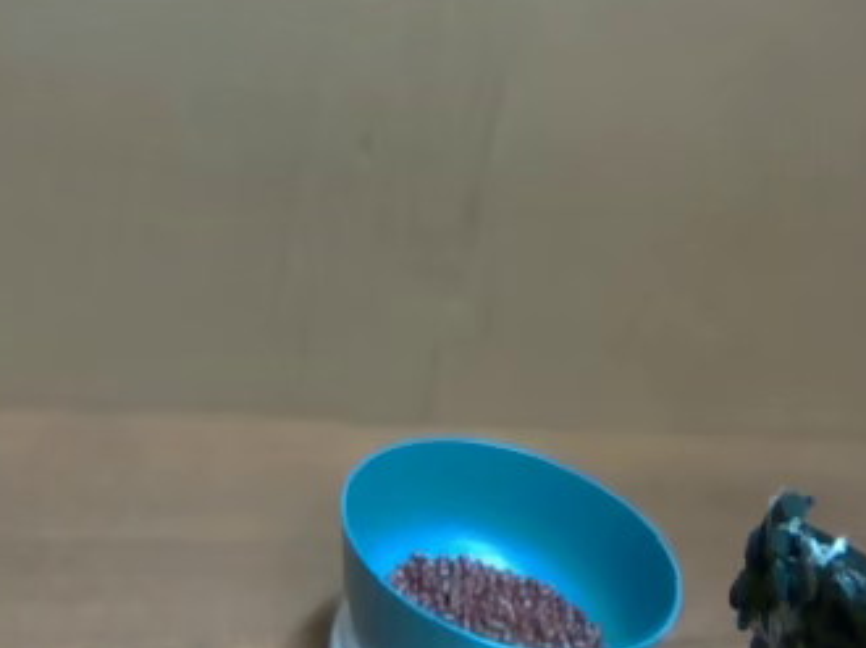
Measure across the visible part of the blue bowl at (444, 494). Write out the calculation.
True span ≈ 16.5 cm
Edges: (345, 581), (680, 581)
Span in pixels = 680 - 345 = 335 px
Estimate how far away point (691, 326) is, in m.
0.775
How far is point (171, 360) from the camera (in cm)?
66.6
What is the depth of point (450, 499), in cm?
49.7
